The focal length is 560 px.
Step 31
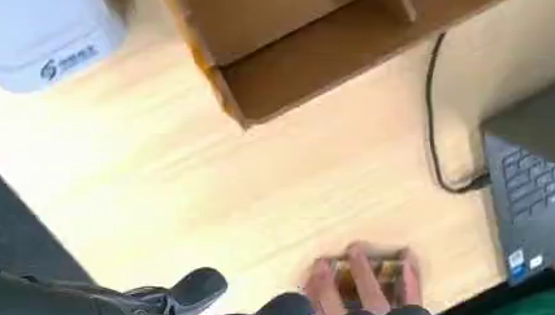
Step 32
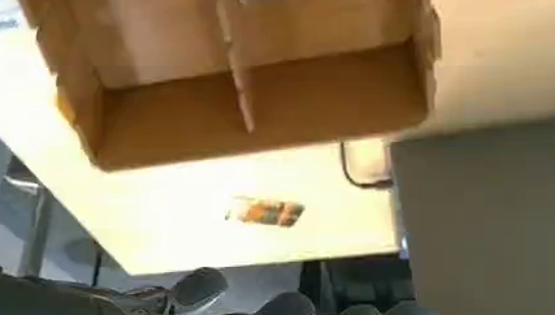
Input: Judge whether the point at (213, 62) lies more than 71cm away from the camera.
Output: no
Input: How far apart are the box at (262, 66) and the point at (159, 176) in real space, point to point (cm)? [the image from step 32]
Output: 24.4cm
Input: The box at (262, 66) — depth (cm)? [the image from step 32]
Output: 33.7cm
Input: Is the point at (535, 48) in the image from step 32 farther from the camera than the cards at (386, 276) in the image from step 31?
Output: no
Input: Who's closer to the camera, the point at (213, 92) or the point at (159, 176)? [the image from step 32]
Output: the point at (213, 92)
